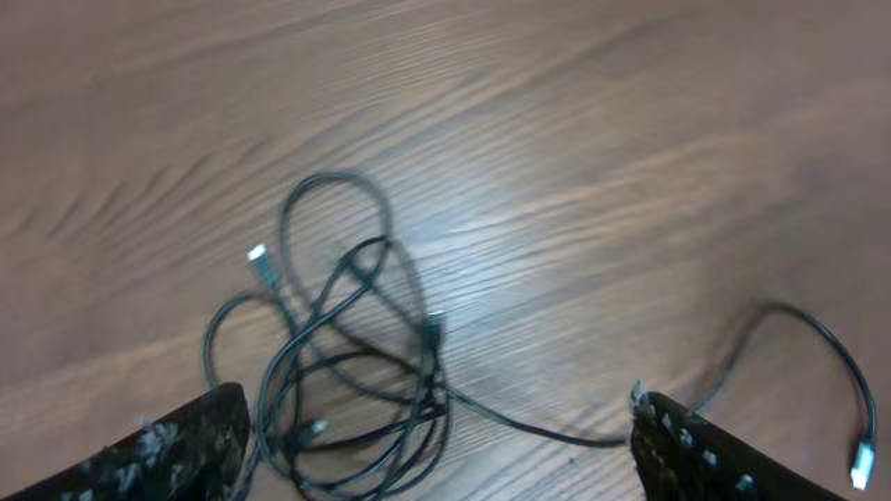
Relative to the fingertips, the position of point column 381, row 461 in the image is lower.
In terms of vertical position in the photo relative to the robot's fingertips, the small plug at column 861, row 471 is further down.
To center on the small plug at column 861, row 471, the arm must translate right.
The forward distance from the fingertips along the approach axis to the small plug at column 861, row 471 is 16.8 cm.
